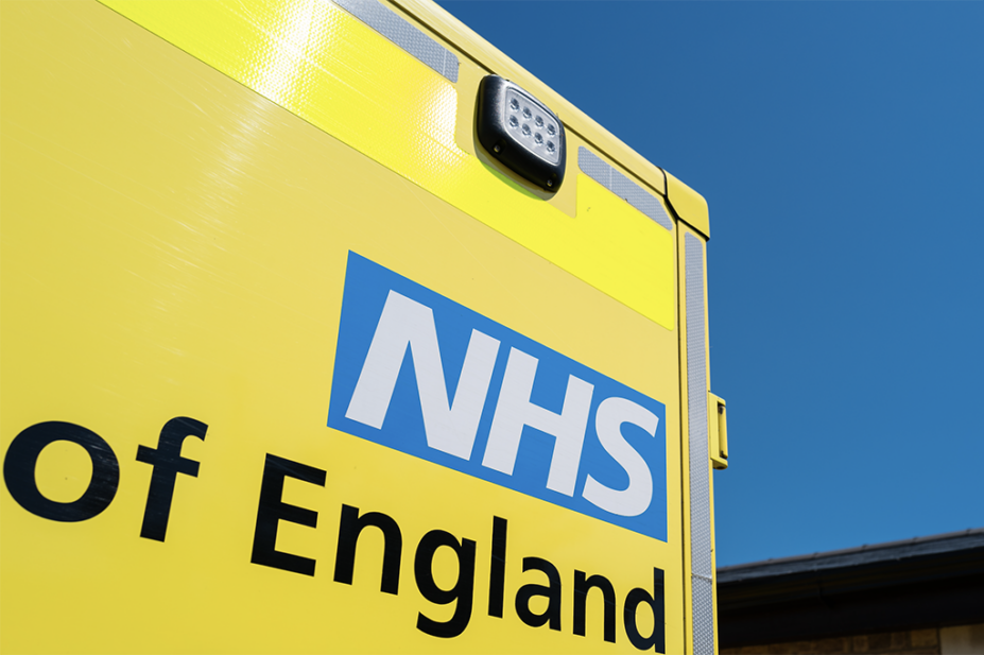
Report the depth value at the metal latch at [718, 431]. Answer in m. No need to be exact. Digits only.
2.3
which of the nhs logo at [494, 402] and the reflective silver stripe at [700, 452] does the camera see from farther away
reflective silver stripe
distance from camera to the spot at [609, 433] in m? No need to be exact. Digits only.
2.0
